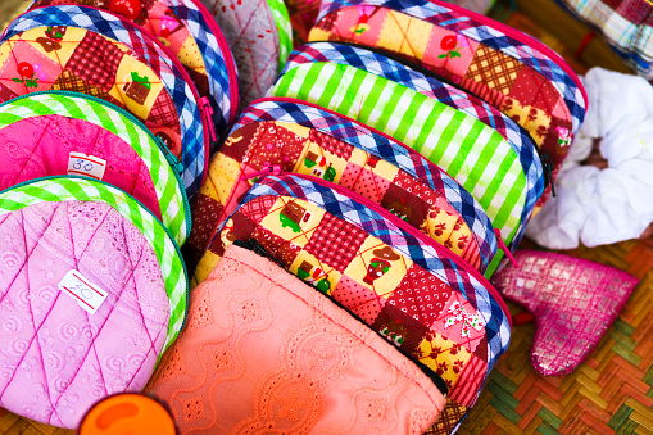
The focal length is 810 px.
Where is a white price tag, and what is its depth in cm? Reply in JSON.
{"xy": [82, 290], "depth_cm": 40.1}
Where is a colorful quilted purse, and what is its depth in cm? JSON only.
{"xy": [344, 168], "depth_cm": 44.6}
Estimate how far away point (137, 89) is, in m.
0.445
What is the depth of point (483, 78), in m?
0.478
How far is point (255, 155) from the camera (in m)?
0.460
